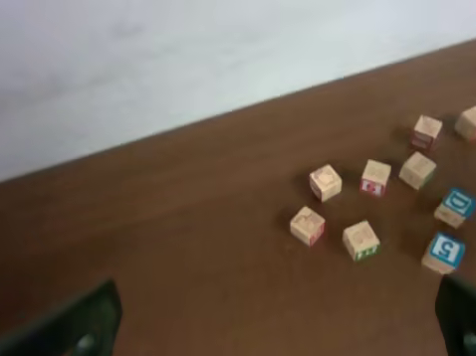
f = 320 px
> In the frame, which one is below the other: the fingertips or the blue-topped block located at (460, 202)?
the fingertips
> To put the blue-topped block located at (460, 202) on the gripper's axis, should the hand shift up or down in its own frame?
down
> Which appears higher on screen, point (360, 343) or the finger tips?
the finger tips
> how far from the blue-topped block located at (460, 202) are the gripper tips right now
about 35.3cm
